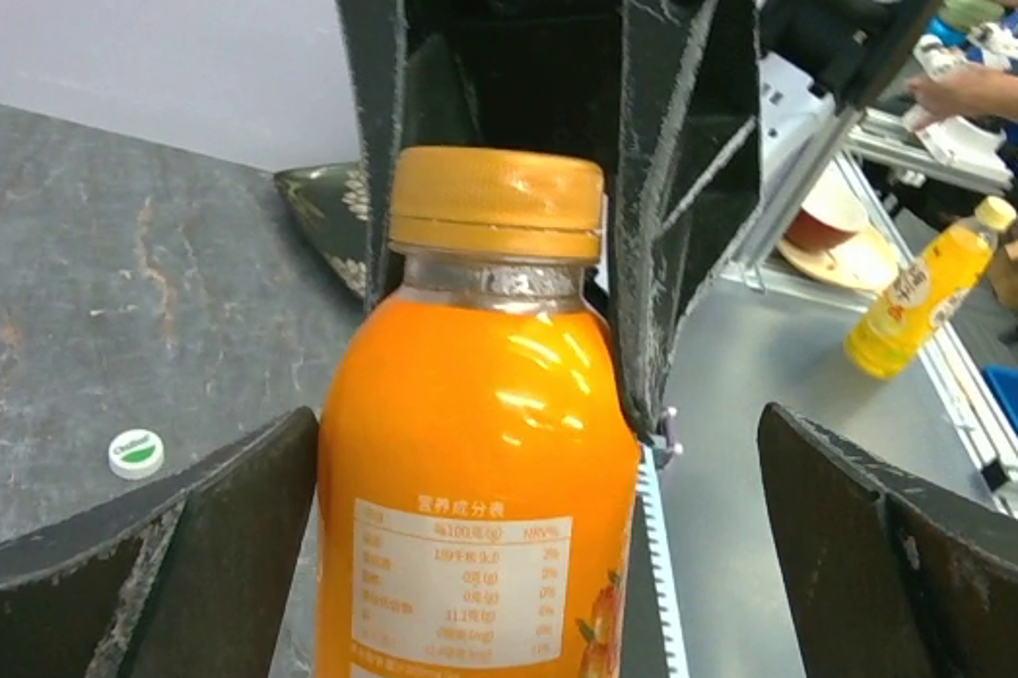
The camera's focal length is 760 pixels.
the orange cap overall length (cm) = 3.8
d(the orange cap at <467, 201>, the label at <449, 591>) (cm) = 6.5
max dimension of the label at <449, 591> (cm) = 3.7
width across the label at <449, 591> (cm) = 2.5
the orange cap width across (cm) = 1.7
